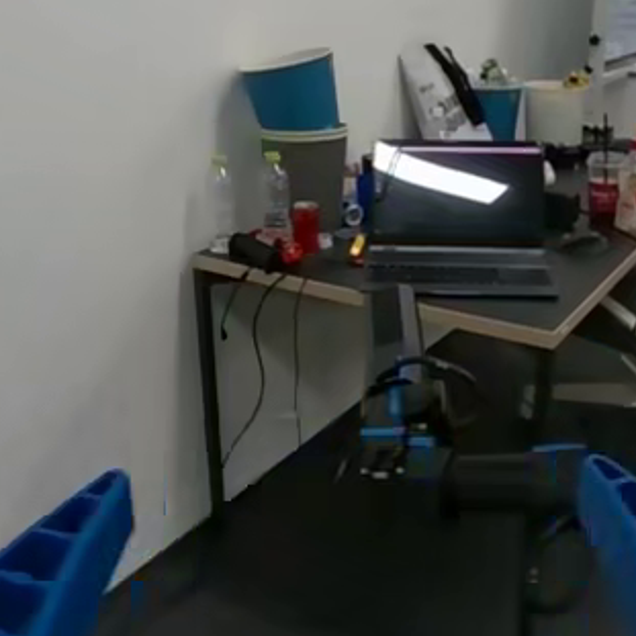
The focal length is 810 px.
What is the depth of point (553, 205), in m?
1.774
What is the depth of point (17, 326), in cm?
136.3
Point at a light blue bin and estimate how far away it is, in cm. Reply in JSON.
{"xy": [307, 86], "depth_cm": 168.2}
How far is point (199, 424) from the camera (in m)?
1.801
